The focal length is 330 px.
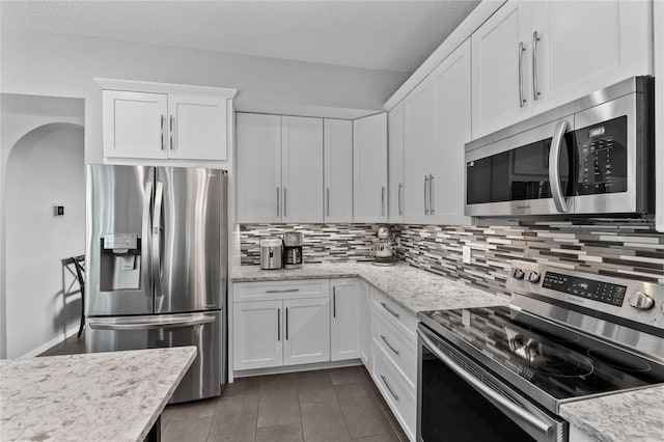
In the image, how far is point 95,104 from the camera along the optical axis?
8.54ft

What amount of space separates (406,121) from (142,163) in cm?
209

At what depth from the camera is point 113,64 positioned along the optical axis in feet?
8.66

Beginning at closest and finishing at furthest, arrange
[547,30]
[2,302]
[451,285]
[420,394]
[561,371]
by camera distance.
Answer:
[561,371] → [547,30] → [420,394] → [451,285] → [2,302]

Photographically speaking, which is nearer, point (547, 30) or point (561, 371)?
point (561, 371)

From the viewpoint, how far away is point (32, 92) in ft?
8.29

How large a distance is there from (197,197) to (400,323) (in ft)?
5.43

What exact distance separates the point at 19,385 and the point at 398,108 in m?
2.73

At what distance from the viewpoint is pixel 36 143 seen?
336 cm

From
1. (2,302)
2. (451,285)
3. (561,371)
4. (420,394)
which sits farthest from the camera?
(2,302)

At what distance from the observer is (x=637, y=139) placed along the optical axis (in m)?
0.94

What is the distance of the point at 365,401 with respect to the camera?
7.88 feet

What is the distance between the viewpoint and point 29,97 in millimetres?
2562

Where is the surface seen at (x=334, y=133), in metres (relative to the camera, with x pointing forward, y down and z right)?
(3.21, -0.85, 0.03)

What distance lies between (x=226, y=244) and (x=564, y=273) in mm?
2152

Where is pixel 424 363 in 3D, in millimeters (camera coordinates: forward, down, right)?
(1599, 692, 450)

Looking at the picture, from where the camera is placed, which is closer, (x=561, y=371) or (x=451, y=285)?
(x=561, y=371)

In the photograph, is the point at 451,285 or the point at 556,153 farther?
the point at 451,285

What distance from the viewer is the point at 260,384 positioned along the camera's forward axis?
2.66 metres

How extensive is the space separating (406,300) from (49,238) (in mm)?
3838

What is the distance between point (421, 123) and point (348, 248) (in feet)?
5.13

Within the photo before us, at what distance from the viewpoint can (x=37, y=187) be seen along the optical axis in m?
3.39

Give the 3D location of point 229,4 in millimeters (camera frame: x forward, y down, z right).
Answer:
(2154, -1413, -668)
